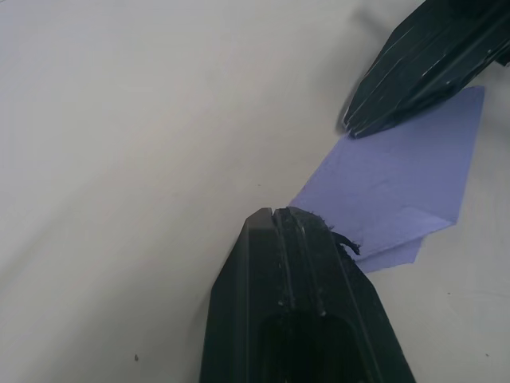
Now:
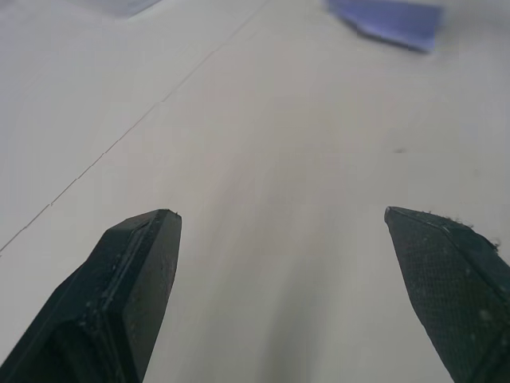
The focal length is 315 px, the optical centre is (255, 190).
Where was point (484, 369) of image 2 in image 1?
on the gripper
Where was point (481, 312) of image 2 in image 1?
on the gripper
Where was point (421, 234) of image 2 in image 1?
on the gripper
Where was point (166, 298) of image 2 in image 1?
on the gripper
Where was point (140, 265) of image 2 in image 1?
on the gripper
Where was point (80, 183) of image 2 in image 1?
out of view
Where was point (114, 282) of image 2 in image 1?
on the gripper
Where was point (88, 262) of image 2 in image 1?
on the gripper
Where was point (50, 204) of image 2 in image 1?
out of view
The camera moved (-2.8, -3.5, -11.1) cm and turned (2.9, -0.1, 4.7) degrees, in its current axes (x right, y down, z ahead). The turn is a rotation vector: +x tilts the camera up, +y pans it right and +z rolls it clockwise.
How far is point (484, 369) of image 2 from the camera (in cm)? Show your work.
In image 1: it moves with the camera, so can't triangulate
Estimated depth ≈ 6.0 cm
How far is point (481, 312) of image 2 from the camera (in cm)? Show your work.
In image 1: it moves with the camera, so can't triangulate
Estimated depth ≈ 6.0 cm
